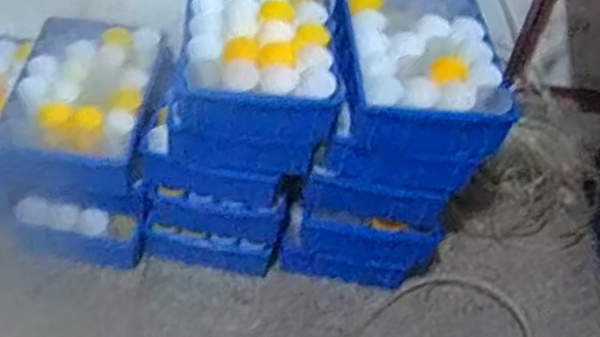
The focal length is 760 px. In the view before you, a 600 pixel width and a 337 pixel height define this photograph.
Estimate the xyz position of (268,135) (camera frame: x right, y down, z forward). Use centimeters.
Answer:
(-5.7, -5.8, 133.8)

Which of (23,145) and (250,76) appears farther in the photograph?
(23,145)

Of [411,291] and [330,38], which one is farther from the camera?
[411,291]

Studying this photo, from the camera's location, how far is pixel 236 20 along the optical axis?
1382 mm

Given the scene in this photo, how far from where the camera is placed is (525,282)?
5.468 ft

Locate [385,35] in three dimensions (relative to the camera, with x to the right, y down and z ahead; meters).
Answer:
(0.153, -0.240, 1.378)

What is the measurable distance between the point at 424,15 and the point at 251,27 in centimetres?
34.2

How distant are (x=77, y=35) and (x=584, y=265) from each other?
1.225 m

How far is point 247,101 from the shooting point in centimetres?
127.4

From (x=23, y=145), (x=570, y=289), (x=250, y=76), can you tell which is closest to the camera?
(x=250, y=76)

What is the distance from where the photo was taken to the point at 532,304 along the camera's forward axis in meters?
1.639

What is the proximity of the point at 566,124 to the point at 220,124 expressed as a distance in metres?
0.799

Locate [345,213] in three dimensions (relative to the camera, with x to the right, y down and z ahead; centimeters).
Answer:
(8.8, 8.8, 152.4)

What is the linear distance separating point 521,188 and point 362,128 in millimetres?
543

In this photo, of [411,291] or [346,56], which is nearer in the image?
[346,56]

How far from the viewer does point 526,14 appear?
1583mm

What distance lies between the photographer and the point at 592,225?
1797mm

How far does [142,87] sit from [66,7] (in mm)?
321

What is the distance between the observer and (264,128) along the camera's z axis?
1324 mm

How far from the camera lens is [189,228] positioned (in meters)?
1.560

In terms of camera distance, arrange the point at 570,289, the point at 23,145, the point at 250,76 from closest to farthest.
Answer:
the point at 250,76, the point at 23,145, the point at 570,289

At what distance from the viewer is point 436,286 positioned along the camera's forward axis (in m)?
1.616

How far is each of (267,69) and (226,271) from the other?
494 millimetres
